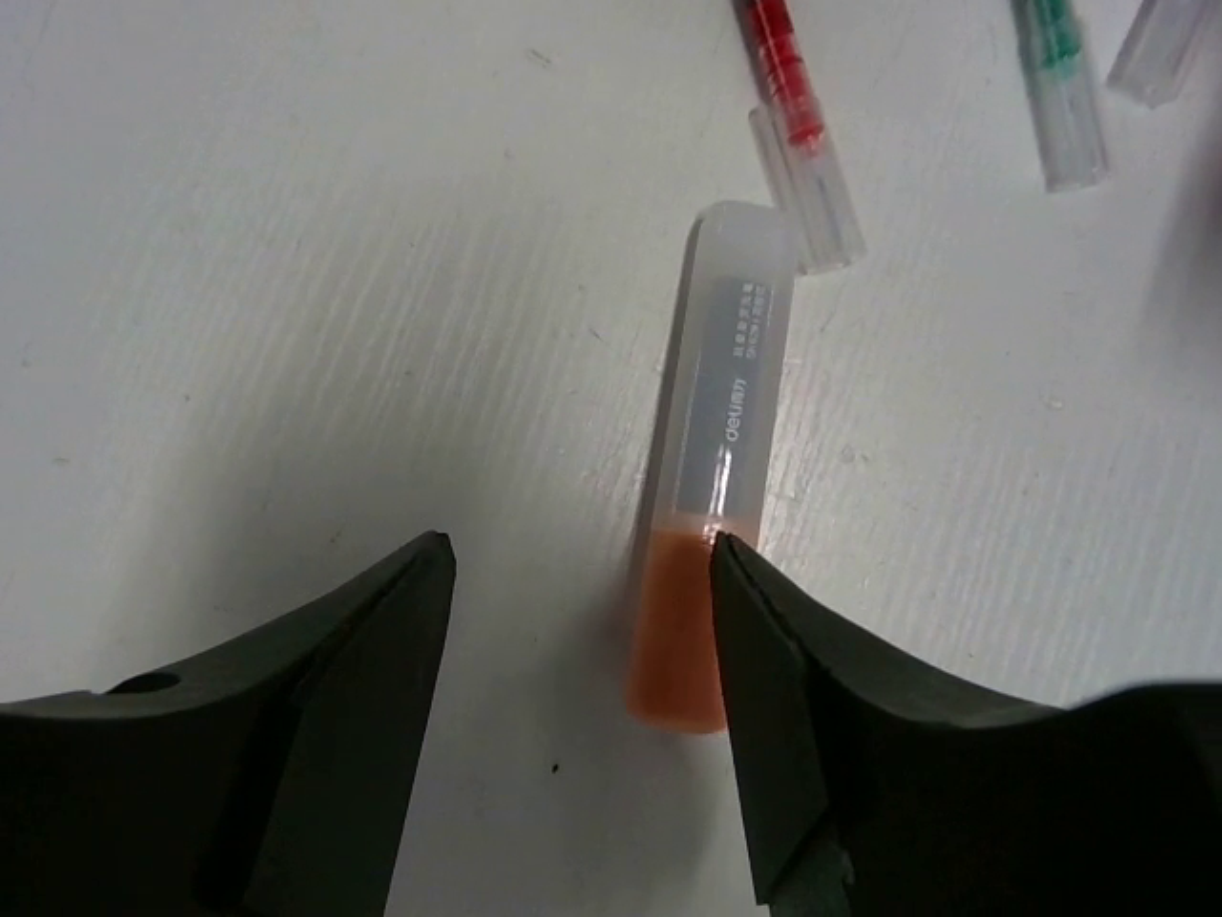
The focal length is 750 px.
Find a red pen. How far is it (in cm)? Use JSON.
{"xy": [791, 128], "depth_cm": 17.9}
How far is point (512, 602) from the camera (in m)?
0.171
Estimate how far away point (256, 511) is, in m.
0.168
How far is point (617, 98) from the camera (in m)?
0.181
